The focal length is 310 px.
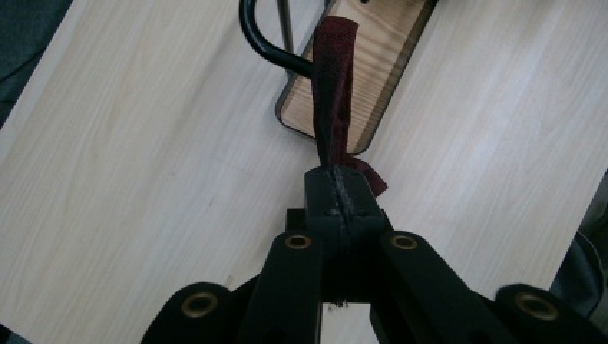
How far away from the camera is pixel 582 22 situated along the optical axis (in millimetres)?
319

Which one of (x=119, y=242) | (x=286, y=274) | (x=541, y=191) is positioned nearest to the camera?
(x=286, y=274)

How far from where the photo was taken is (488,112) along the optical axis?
31.9 centimetres

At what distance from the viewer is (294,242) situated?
0.254 ft

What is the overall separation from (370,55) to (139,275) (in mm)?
336

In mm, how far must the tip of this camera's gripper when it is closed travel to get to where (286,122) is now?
214

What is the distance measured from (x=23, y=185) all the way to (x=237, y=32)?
0.29m

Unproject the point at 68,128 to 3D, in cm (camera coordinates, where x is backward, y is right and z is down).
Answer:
(-34.4, -26.3, -4.9)

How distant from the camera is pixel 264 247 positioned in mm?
324

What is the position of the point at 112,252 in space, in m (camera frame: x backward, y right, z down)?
(-0.333, -0.207, 0.087)

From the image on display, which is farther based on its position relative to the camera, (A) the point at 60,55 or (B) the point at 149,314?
(A) the point at 60,55

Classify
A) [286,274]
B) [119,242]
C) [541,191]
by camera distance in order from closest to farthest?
[286,274]
[541,191]
[119,242]

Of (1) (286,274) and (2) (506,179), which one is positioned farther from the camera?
(2) (506,179)

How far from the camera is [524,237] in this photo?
310mm

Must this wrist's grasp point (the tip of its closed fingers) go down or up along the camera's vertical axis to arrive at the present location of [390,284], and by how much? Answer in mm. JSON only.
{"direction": "down", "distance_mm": 17}

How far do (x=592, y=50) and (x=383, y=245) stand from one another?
39.3 centimetres

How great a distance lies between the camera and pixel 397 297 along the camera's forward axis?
0.06m

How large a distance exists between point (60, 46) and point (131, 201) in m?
0.20

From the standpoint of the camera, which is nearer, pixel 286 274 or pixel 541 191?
pixel 286 274

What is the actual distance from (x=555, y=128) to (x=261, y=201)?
0.31m

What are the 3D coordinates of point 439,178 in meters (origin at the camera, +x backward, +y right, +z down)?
(-0.318, 0.139, 0.006)

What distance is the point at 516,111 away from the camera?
1.042 feet

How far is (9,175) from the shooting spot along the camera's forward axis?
34.6 cm

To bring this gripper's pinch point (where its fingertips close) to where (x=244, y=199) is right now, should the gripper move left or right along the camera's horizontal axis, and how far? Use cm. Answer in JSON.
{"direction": "left", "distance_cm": 7.2}

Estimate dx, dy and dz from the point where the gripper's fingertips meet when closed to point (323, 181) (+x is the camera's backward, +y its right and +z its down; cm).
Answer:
(-0.5, -0.2, -0.4)

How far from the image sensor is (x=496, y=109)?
31.9cm

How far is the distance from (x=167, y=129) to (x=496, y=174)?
0.35 metres
